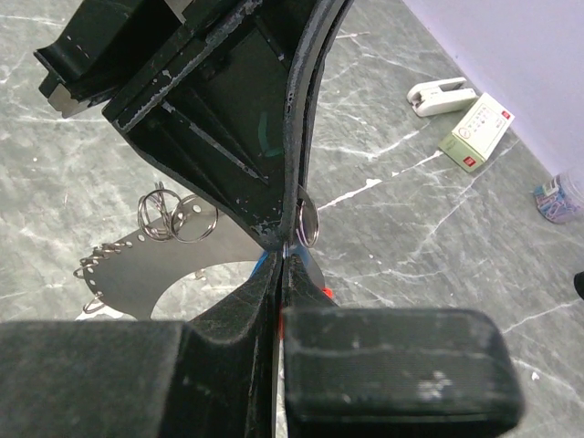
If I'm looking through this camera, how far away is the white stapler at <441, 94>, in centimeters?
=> Close to 48.1cm.
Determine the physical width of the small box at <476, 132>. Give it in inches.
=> About 2.2in across.
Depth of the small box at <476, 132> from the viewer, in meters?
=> Around 0.457m.
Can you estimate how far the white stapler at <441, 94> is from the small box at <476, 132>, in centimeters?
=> Roughly 7.2cm in a straight line.
